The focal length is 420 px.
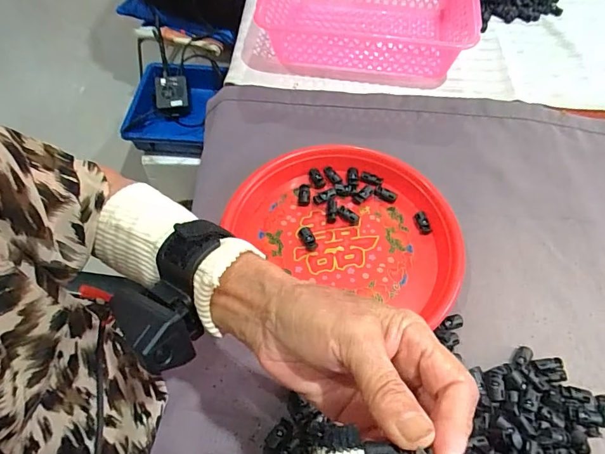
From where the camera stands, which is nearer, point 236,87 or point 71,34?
point 236,87

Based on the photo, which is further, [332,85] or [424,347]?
[332,85]

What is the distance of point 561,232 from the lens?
0.487m

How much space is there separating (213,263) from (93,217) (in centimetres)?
11.6

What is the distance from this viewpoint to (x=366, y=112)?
1.928 feet

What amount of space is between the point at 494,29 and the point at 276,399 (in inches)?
26.05

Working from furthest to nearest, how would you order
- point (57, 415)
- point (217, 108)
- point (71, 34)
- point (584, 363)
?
point (71, 34) → point (217, 108) → point (584, 363) → point (57, 415)

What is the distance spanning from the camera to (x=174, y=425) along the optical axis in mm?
376

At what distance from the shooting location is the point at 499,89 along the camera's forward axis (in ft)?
2.019

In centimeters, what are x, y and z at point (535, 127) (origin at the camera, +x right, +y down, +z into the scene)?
(31.9, -13.7, 57.1)

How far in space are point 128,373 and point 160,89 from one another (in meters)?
0.781

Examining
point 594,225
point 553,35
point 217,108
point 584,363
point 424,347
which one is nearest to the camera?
point 424,347

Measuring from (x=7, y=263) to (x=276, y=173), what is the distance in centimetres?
30.4

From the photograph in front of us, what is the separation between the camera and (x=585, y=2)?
2.443ft

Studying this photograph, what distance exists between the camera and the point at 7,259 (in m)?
0.255

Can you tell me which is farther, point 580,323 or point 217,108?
point 217,108

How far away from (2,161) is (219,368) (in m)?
0.259

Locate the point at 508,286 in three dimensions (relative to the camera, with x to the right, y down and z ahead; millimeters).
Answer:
(225, 65, 456)

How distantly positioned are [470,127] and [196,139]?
572 mm

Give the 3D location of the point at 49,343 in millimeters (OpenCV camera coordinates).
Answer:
(-175, 81, 290)

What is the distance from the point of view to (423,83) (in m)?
0.630

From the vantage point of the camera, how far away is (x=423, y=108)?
590mm

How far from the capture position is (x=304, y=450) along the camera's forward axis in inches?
14.13
